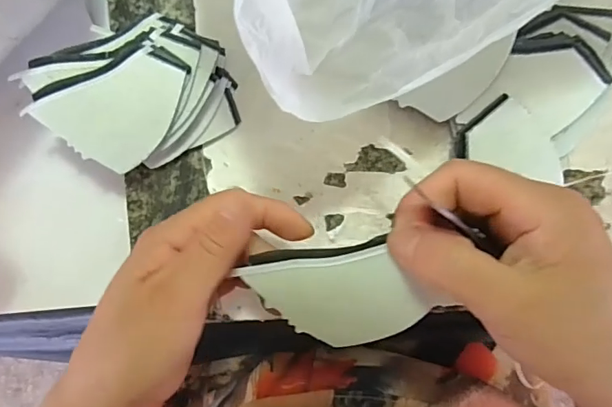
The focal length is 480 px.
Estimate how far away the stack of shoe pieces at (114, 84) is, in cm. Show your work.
Opposite edges: (36, 121), (223, 49)
Physical size ~ 12.3 cm
Size in pixels = sqrt((223 - 36)**2 + (121 - 49)**2) = 200 px
Distance from the camera = focal length * physical size / size in pixels = 480 * 12.3 / 200 = 29.5 cm
